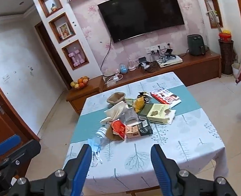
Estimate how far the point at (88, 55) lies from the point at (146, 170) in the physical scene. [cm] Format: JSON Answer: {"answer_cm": 174}
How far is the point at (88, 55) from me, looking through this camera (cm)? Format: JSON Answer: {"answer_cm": 182}
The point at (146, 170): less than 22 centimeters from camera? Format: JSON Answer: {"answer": false}
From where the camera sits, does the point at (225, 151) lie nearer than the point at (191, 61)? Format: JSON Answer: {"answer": true}
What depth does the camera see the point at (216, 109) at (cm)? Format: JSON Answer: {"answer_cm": 123}
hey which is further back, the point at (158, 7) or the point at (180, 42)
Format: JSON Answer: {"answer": "point at (180, 42)"}
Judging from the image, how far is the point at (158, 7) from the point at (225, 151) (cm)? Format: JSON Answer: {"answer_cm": 186}
